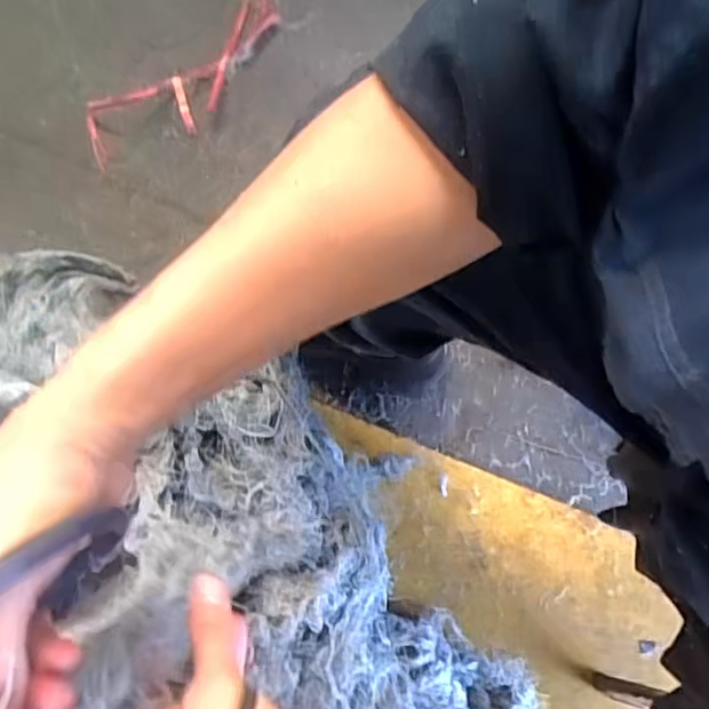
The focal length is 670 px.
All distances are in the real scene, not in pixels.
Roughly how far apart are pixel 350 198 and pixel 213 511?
465 mm

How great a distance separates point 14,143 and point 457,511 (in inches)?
28.89

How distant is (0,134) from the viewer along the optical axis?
879mm

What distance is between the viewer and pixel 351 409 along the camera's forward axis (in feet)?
2.600

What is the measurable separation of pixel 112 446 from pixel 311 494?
1.323 ft

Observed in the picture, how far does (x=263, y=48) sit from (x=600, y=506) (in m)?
0.722

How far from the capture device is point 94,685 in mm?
261

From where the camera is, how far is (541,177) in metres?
0.260

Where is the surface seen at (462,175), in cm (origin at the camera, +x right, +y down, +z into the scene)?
(4.2, -7.0, 26.5)

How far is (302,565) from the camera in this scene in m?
0.656

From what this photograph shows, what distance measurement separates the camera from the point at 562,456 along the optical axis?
2.574 ft

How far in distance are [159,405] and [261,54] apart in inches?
29.89

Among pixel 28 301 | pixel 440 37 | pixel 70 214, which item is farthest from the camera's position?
pixel 70 214

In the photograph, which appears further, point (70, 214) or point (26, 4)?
point (26, 4)

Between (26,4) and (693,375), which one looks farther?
(26,4)

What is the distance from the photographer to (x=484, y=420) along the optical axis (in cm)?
79.1

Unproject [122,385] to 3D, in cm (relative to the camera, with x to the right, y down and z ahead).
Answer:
(-9.1, 1.2, 26.3)

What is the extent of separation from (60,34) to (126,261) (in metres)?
0.377

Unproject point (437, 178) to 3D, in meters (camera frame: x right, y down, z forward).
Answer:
(0.033, -0.069, 0.266)

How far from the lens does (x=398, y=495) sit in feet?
2.532

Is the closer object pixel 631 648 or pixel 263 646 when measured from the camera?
pixel 263 646

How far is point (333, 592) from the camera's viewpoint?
2.075 feet

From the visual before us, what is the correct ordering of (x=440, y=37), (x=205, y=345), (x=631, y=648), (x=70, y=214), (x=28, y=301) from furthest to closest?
(x=70, y=214) → (x=631, y=648) → (x=28, y=301) → (x=205, y=345) → (x=440, y=37)
